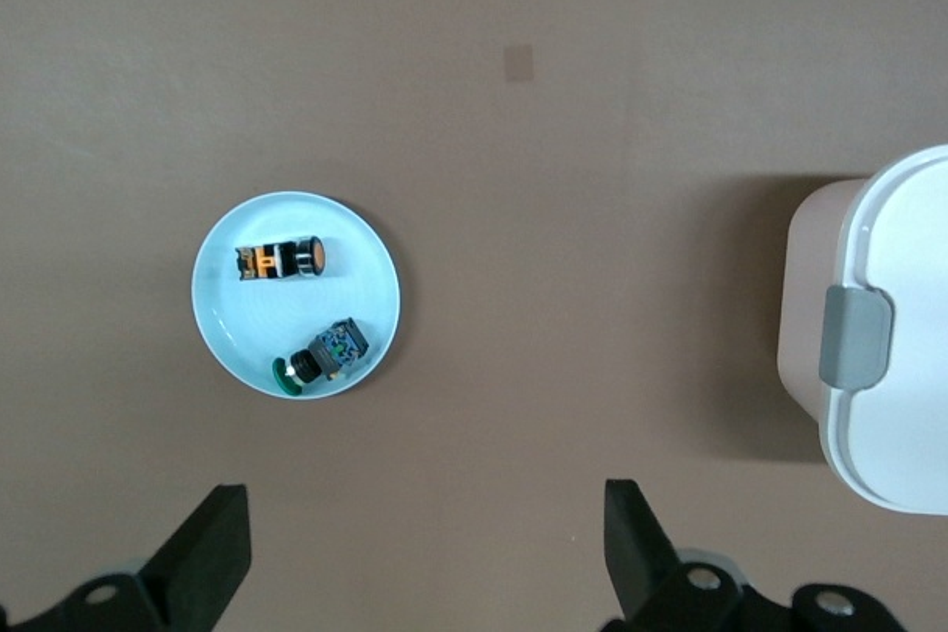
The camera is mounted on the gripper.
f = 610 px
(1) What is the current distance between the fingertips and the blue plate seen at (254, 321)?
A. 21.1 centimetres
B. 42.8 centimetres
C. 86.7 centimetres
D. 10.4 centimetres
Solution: B
